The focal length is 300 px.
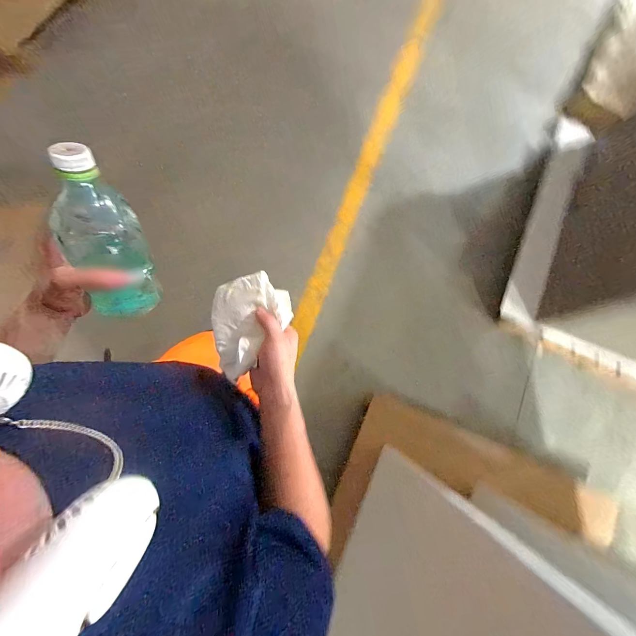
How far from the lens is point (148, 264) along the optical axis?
362 millimetres

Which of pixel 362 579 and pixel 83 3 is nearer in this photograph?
pixel 362 579

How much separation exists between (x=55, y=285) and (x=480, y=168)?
217.7 centimetres

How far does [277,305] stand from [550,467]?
157.2cm

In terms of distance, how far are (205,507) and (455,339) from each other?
1.501m

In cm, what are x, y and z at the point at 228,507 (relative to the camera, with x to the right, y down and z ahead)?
(-10.3, 21.8, 34.1)

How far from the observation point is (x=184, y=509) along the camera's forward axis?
1.072 feet

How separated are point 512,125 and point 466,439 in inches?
70.14

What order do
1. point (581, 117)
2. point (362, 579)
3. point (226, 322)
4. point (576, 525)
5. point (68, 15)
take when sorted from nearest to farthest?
point (226, 322), point (362, 579), point (576, 525), point (68, 15), point (581, 117)

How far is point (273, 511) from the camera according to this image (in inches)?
13.69

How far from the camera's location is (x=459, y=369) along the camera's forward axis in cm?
158.4

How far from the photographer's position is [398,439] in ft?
4.426

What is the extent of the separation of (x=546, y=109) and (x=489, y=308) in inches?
46.63

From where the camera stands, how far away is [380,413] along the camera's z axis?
1.442 meters

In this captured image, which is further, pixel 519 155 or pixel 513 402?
pixel 519 155

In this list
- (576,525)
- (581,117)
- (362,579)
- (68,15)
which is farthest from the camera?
(581,117)

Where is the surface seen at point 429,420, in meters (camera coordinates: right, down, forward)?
(0.512, 0.472, 1.367)

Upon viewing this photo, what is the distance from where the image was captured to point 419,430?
4.399 feet

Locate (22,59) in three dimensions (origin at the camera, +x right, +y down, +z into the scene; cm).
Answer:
(-129.8, -113.6, 130.5)

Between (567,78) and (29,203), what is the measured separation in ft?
9.635

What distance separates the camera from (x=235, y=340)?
412mm

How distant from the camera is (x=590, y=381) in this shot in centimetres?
159.9
